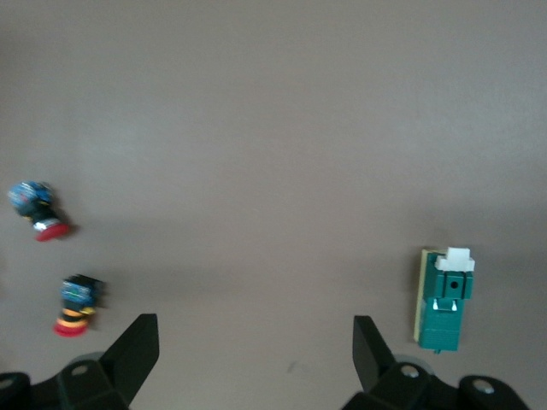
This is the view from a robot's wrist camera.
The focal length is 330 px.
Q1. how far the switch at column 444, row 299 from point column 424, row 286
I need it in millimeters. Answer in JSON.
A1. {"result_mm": 26}

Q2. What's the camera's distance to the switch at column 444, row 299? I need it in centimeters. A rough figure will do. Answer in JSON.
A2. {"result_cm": 39}

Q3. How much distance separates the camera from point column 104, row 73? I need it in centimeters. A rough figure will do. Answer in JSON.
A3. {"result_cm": 43}

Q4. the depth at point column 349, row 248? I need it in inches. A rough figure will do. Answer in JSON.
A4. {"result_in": 17}

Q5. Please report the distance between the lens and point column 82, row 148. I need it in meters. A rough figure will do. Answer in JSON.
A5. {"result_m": 0.44}

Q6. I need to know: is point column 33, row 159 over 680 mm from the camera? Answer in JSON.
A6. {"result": false}

